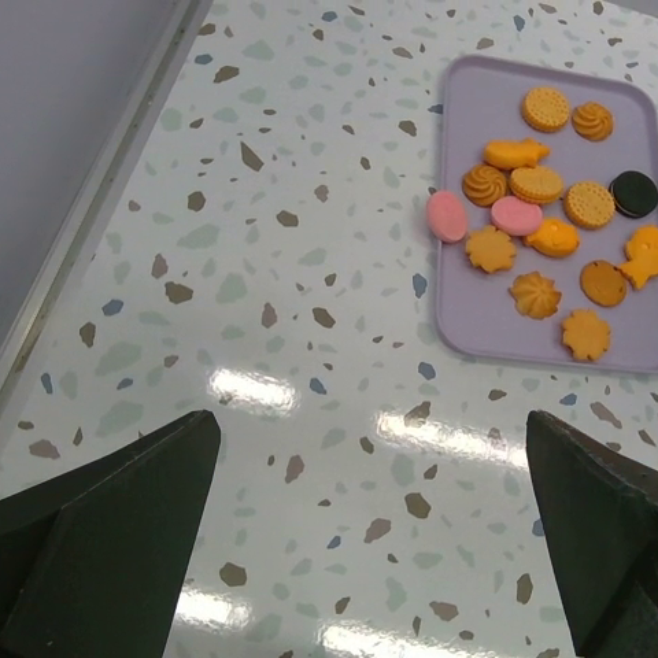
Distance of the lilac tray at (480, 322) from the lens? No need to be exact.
44 centimetres.
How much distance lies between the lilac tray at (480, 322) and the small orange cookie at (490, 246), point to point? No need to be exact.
7 centimetres.
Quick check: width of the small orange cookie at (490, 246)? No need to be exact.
4 centimetres.
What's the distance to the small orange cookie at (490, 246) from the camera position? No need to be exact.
45 centimetres.
